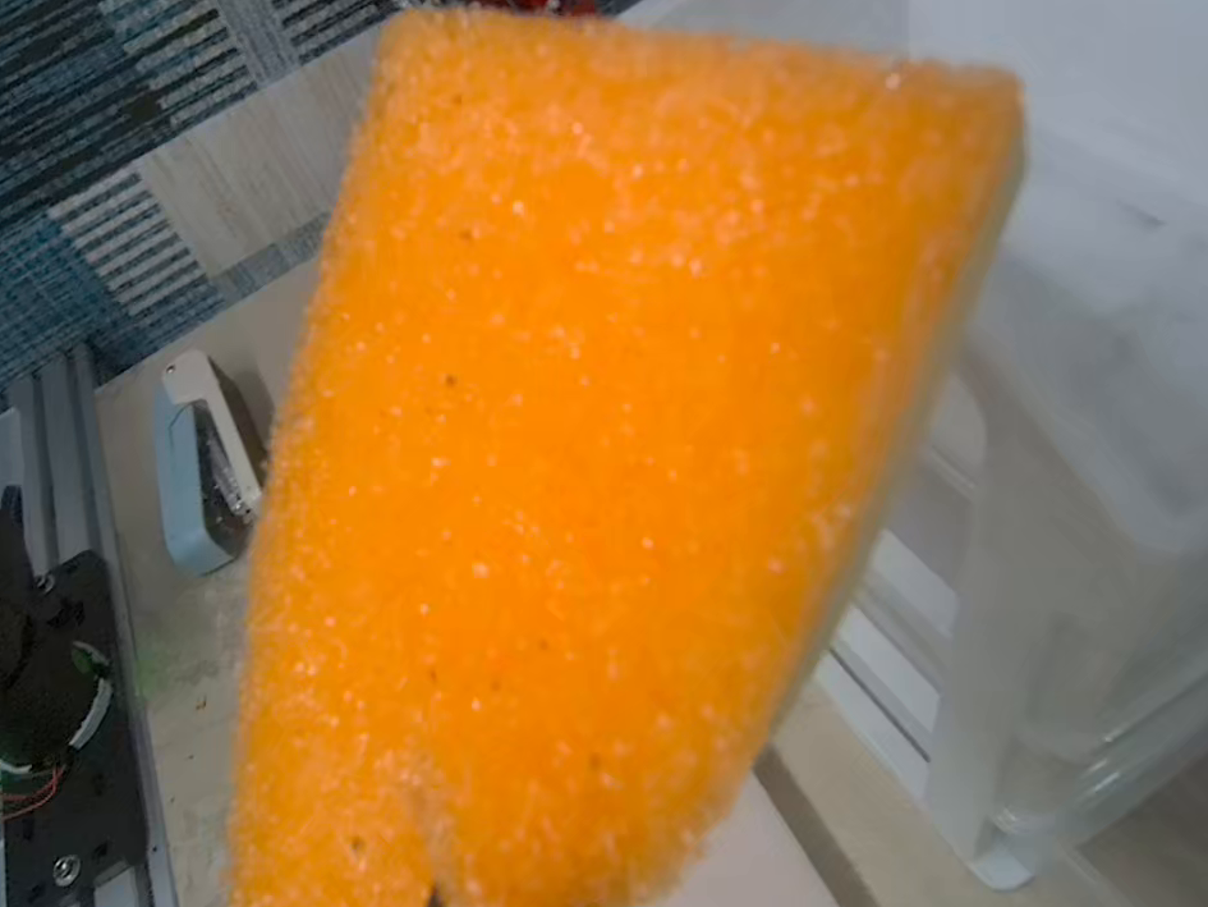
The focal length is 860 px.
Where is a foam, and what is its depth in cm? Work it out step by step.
Pixel: (597, 490)
Endpoints: (276, 449), (844, 603)
Size in pixels = √((844 − 276)² + (603 − 449)²) = 589 px
Real size ≈ 6.7 cm
Depth = focal length × real size / size in pixels = 860 × 6.7 / 589 = 9.8 cm
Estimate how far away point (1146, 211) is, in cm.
22.0
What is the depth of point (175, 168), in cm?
66.7
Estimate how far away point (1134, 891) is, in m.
0.31
